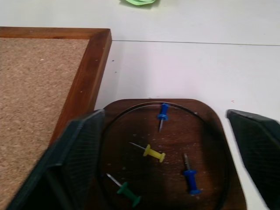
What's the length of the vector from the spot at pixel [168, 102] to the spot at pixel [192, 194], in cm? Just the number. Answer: 7.5
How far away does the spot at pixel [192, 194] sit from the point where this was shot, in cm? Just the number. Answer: 11.4
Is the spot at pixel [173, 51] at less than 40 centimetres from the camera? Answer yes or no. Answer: Yes
